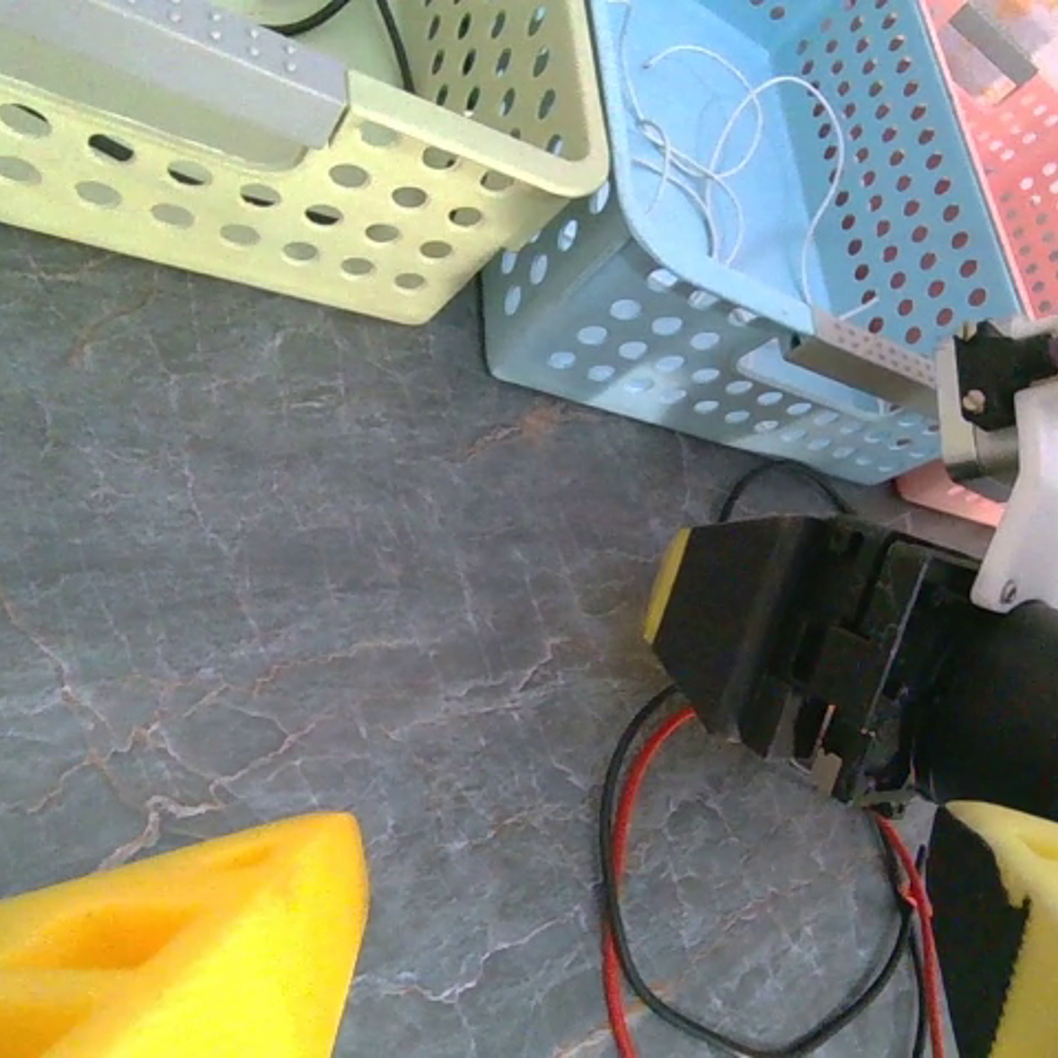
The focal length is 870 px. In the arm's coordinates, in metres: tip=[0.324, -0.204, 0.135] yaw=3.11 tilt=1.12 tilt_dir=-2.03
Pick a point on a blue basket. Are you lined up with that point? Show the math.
Blue basket: at (616, 314)
Where the gripper would land if lowered straight down: (261, 925)
Gap right in the image ≈ 0.044 m
Gap up in the image ≈ 0.150 m
Image right, in the arm's axes = (cos(yaw), sin(yaw)) = (cos(3.11), sin(3.11)) = (-1.000, 0.032)
Image up, in the arm's axes = (-sin(yaw), cos(yaw)) = (-0.032, -1.000)
Move = gap right × image right + gap up × image up = 0.044 × (-1.000, 0.032) + 0.150 × (-0.032, -1.000) = (-0.049, -0.149) m
New position = tip + move = (0.324, -0.204) + (-0.049, -0.149) = (0.275, -0.353) m
Distance to move = √((-0.049)² + (-0.149)²) = 0.157 m
Lined up (within 0.02 m)? 0.157 ≥ 0.02, so no
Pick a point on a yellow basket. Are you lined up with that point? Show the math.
Yellow basket: at (375, 225)
Where the gripper would land if lowered straight down: (261, 925)
Gap right in the image ≈ -0.019 m (measured parallel to the ground, though from here the point appears right of the landing spot)
Gap up in the image ≈ 0.151 m
Image right, in the arm's axes = (cos(yaw), sin(yaw)) = (cos(3.11), sin(3.11)) = (-1.000, 0.032)
Image up, in the arm's axes = (-sin(yaw), cos(yaw)) = (-0.032, -1.000)
Move = gap right × image right + gap up × image up = -0.019 × (-1.000, 0.032) + 0.151 × (-0.032, -1.000) = (0.014, -0.152) m
New position = tip + move = (0.324, -0.204) + (0.014, -0.152) = (0.338, -0.356) m
Distance to move = √(0.014² + (-0.152)²) = 0.153 m
Lined up (within 0.02 m)? 0.153 ≥ 0.02, so no
